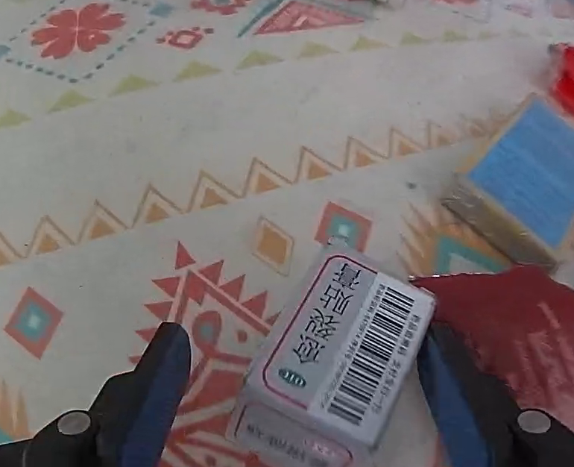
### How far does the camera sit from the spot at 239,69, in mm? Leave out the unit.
210

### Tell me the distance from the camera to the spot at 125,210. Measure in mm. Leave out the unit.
163

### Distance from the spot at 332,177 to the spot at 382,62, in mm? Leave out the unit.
86

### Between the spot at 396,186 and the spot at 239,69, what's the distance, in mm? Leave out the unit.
94

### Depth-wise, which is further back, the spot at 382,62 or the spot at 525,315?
spot at 382,62

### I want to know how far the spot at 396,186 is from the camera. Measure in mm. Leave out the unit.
181

